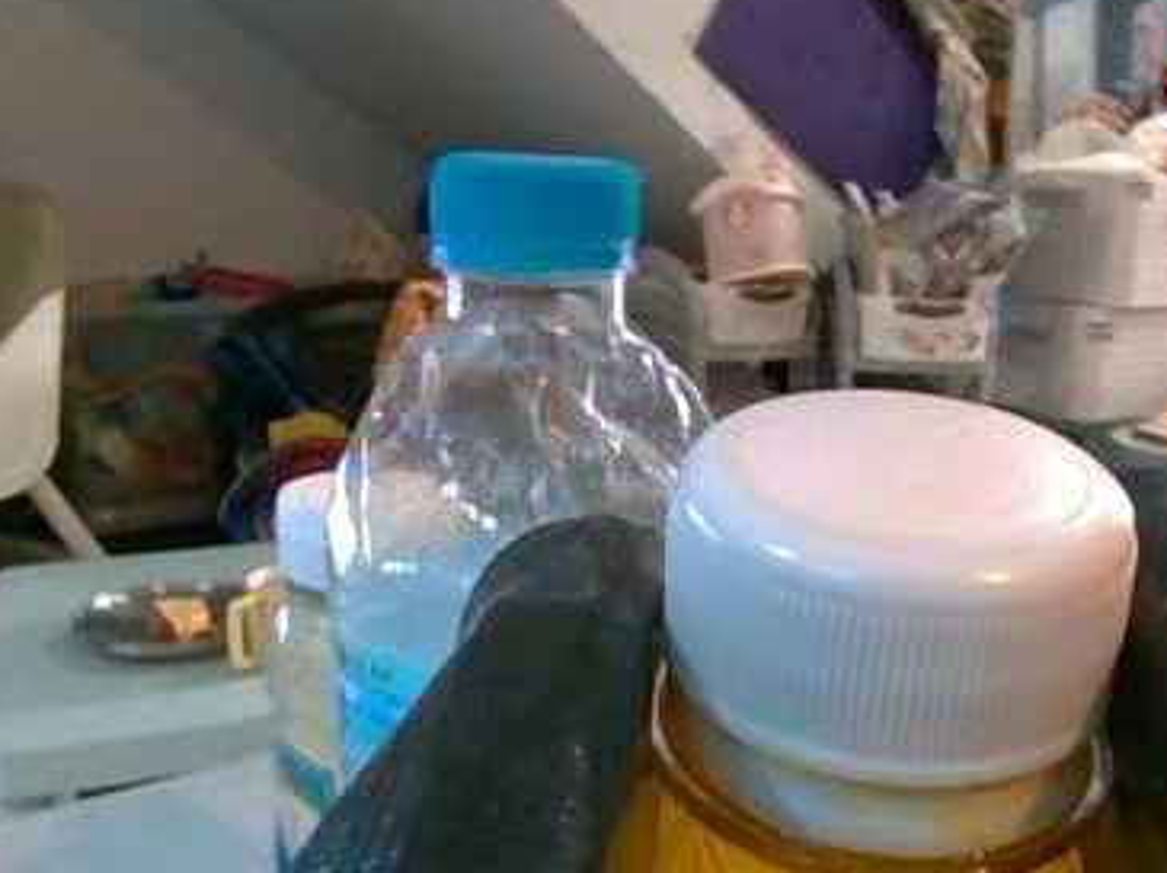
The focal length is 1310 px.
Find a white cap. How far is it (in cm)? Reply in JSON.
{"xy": [903, 574], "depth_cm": 6.7}
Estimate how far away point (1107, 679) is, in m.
0.07
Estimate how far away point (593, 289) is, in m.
0.19
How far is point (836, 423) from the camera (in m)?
0.08
